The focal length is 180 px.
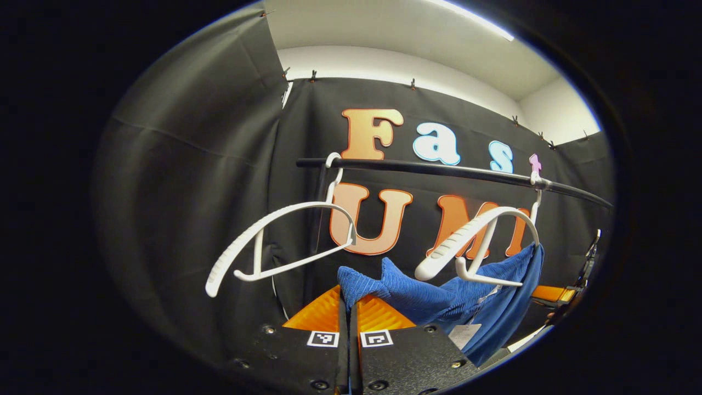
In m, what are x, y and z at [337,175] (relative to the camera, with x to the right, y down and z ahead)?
(-0.023, -0.051, 0.310)

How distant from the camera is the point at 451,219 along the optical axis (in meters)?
0.663

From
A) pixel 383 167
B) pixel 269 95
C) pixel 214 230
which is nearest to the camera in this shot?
pixel 383 167

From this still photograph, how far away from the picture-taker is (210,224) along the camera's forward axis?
1.285ft

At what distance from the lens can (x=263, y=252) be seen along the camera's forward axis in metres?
0.660

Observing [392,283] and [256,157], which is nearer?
[392,283]

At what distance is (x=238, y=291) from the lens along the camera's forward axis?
485mm

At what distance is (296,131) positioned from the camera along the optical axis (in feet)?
2.536

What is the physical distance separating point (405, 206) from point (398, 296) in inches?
23.74

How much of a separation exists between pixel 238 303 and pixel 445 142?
120.3 centimetres

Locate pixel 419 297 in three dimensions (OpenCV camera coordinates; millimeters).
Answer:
(57, 90, 115)

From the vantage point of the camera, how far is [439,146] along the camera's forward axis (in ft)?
2.327

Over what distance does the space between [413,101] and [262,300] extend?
1.362 metres

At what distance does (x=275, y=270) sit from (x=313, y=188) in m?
0.632

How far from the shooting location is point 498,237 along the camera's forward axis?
63.9cm

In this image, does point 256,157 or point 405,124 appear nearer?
point 256,157

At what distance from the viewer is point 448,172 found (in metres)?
0.214

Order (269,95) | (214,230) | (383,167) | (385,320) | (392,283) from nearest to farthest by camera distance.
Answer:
1. (385,320)
2. (392,283)
3. (383,167)
4. (214,230)
5. (269,95)

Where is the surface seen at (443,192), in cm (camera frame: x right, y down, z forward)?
(39.9, -3.9, 68.0)

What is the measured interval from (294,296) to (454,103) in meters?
1.493

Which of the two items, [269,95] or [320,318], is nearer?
[320,318]

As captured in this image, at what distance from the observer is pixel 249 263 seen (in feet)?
1.899

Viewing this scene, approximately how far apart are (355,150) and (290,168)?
0.311 meters
